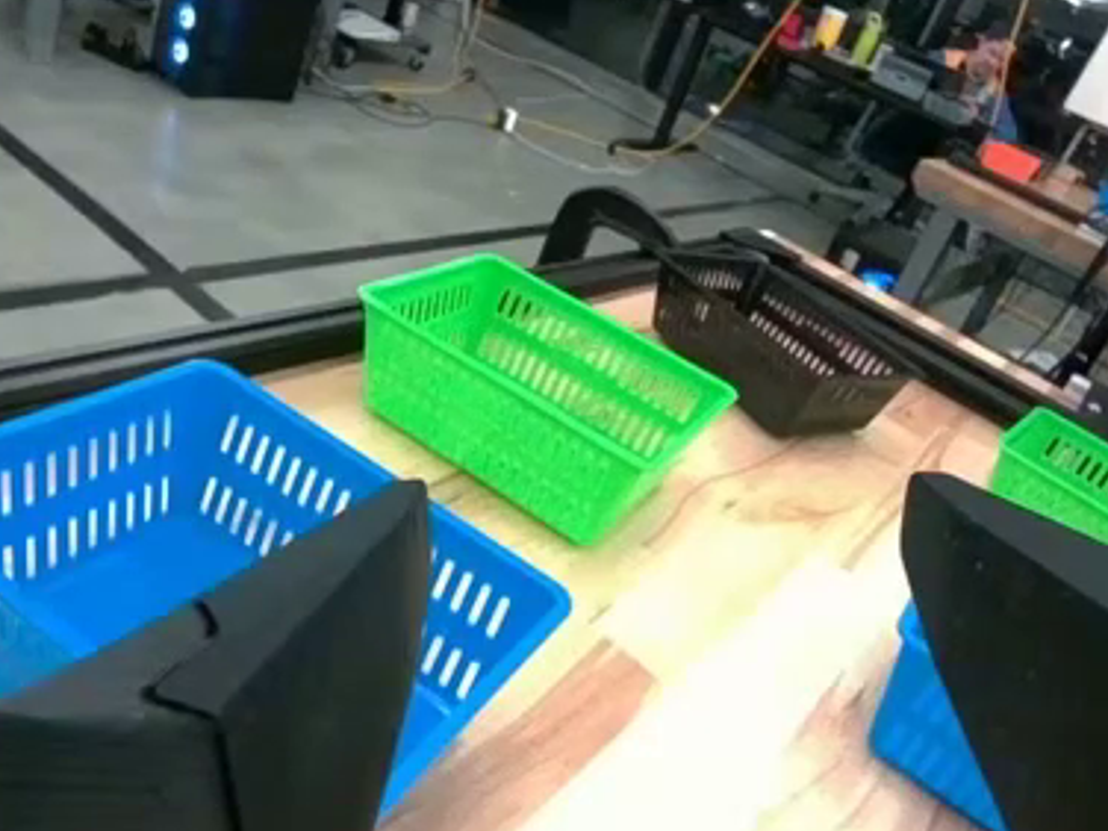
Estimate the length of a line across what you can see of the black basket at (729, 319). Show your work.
Physical size ≈ 17.2 cm
Opposite edges: (671, 254), (864, 422)
Apparent size = √((864 − 671)² + (422 − 254)²) = 256 px
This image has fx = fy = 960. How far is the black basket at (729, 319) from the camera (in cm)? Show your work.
Distance from the camera = focal length × physical size / apparent size = 960 × 17.2 / 256 = 64.5 cm
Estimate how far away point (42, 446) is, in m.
0.275
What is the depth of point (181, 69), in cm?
336.9
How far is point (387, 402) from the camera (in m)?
0.432
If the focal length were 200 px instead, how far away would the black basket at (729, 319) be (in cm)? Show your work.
Distance from the camera = focal length × physical size / apparent size = 200 × 17.2 / 256 = 13.4 cm
